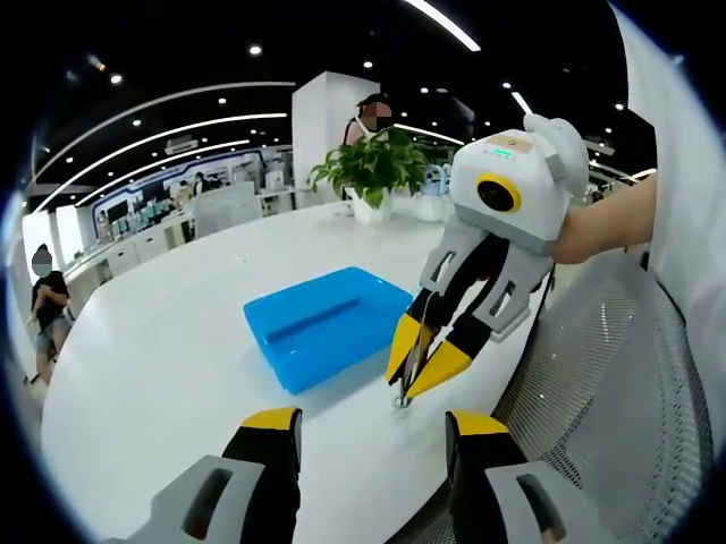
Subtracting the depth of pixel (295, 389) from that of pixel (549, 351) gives 3.6 centimetres.
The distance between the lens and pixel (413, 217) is 89.7 centimetres.
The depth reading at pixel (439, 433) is 17.8 centimetres.
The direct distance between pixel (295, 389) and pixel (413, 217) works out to 82.7 centimetres.
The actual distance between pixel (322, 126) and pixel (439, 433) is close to 333.5 centimetres.
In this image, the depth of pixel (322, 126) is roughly 246.4 centimetres.
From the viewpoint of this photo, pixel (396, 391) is 22.2 centimetres away.
